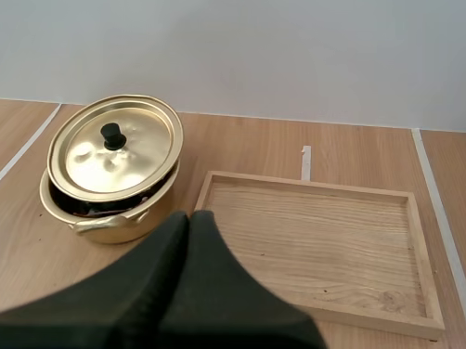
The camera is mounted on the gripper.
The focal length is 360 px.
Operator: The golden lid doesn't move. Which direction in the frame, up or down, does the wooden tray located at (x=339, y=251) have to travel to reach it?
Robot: up
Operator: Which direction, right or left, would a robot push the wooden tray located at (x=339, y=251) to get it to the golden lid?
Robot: left
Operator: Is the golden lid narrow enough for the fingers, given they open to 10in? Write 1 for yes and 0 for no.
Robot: 1
